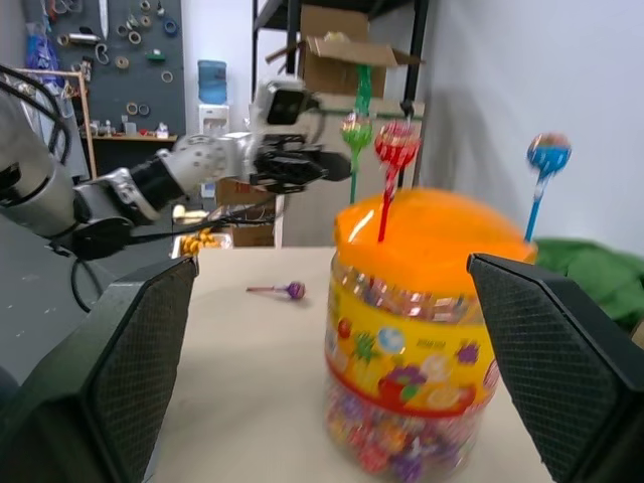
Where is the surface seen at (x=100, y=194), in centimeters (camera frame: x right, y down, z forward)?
(-22.2, -4.7, 40.6)

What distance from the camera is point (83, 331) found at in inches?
2.59

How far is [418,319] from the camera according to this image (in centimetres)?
25.7

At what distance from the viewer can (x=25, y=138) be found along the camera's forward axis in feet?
1.013

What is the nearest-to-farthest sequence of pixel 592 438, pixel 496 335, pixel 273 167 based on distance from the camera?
pixel 592 438, pixel 496 335, pixel 273 167

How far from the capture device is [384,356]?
27.3cm

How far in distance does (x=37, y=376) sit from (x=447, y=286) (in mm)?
226

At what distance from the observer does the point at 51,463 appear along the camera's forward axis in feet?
0.185

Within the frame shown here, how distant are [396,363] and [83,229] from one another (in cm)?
32.2

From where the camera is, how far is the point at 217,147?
450 millimetres

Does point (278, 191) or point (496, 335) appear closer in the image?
point (496, 335)

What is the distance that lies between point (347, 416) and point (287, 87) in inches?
12.43

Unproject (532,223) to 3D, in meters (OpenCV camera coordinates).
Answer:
(0.157, -0.012, 0.284)

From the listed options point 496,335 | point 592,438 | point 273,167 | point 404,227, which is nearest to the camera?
point 592,438

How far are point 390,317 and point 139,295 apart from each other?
8.33 inches

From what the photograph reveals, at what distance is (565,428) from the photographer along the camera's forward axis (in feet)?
0.218

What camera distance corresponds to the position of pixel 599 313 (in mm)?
68

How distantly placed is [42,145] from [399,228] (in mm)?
308

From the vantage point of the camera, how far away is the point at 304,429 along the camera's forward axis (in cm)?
36.3

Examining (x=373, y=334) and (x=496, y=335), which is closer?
(x=496, y=335)

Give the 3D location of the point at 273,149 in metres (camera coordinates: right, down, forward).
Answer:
(-0.047, -0.100, 0.438)

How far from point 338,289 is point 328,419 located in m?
0.134

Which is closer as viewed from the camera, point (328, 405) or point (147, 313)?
point (147, 313)
